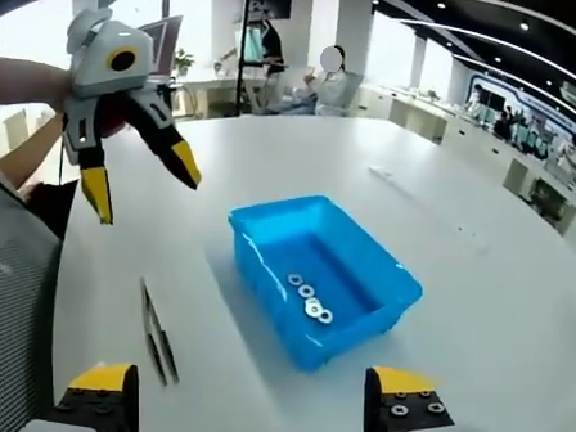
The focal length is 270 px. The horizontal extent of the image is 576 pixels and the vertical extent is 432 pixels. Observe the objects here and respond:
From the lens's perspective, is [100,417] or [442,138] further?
[442,138]

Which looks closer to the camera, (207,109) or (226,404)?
(226,404)

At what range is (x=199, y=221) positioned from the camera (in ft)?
1.104

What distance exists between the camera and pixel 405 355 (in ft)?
0.683

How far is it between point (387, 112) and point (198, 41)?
249.5cm

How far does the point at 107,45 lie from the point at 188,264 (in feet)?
0.779

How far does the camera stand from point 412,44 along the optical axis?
12.324 feet

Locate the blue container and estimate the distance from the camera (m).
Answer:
(273,298), 0.213 m

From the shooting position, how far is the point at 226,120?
0.792 m

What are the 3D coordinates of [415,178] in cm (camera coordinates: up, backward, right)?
(9.4, -58.6, 30.1)

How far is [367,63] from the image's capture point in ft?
12.314

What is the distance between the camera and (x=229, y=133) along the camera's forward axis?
2.209 ft

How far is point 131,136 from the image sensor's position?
0.621m

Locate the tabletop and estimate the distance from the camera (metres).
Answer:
(265, 152), 0.570 metres

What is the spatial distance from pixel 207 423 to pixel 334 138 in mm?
728

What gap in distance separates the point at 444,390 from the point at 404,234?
23.6 cm

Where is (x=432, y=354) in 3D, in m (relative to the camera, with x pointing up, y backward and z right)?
(-0.126, -0.210, 0.144)

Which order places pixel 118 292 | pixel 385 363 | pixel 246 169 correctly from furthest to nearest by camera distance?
pixel 246 169 > pixel 118 292 > pixel 385 363

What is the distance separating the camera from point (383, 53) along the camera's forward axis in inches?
147.63
